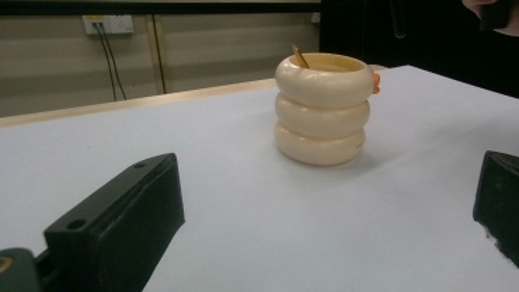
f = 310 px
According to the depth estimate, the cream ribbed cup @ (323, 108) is 29cm from the camera.
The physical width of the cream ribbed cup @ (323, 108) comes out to 10cm.
